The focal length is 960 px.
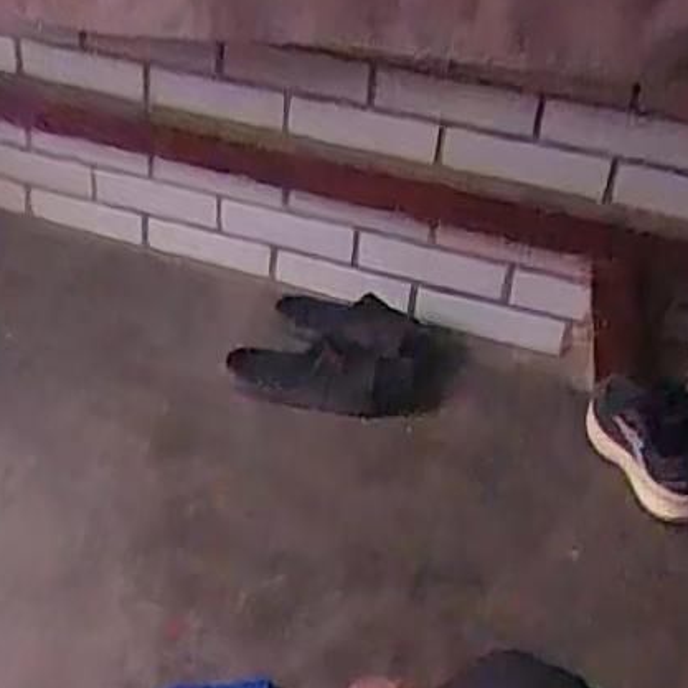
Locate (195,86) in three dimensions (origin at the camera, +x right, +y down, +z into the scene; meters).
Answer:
(-0.221, -0.384, 1.431)

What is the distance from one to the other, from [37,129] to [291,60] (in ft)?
1.614

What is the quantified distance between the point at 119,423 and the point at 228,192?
1.502ft

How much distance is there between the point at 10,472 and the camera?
1.153m

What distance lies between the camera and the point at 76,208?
1705 mm

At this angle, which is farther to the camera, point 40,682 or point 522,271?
point 522,271

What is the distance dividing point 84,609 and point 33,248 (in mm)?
659

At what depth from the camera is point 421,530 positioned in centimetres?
121.3

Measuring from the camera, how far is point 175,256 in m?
1.757

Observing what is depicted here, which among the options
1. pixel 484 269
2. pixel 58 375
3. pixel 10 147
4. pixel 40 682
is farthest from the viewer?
pixel 10 147

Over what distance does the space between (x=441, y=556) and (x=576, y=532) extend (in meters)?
0.171

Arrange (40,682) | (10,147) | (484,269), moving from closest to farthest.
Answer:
(40,682) → (484,269) → (10,147)

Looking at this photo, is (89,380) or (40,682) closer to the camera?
(40,682)

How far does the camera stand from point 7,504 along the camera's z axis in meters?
1.155

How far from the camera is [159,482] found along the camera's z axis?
117.5cm

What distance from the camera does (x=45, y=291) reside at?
1.370 m

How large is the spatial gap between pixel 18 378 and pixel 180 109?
1.603ft

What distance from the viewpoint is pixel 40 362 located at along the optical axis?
1294 mm

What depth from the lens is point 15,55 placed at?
1.521 metres

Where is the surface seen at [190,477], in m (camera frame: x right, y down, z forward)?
(-0.191, 0.166, 1.190)

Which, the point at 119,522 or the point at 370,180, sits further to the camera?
the point at 370,180

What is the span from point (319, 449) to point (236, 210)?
50.1 cm

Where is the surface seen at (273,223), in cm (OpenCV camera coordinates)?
(-11.7, -19.8, 158.2)
